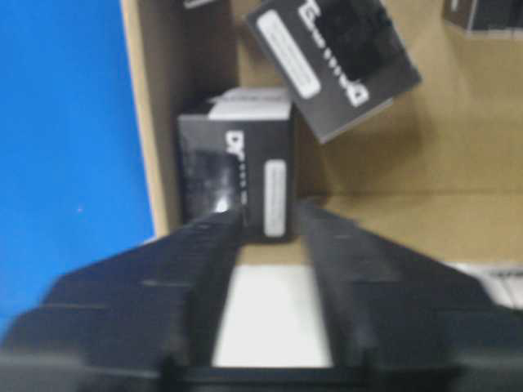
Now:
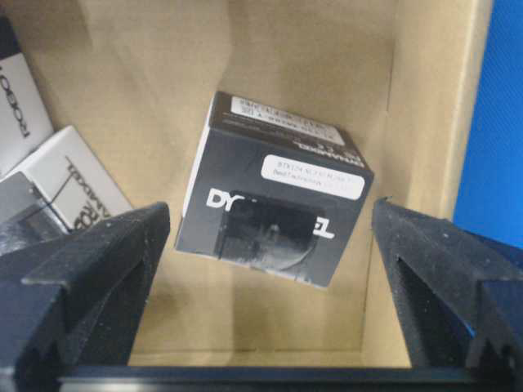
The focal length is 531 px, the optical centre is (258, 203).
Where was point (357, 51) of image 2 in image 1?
out of view
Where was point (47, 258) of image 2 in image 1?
on the gripper
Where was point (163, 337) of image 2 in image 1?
[400, 181]
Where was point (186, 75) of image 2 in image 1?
out of view
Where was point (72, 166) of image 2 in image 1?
out of view
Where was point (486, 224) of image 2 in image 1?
out of view
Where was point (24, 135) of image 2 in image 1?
out of view
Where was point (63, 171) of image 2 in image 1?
out of view
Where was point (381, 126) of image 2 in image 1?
out of view
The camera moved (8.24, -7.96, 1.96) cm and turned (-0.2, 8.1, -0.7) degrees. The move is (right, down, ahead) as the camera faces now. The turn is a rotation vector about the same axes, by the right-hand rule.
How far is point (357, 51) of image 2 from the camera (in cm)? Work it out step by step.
Same point in image 1: out of view, so can't triangulate
Estimated depth ≈ 21.2 cm
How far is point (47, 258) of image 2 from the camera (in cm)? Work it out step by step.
Same point in image 1: it moves with the camera, so can't triangulate
Estimated depth ≈ 10.1 cm
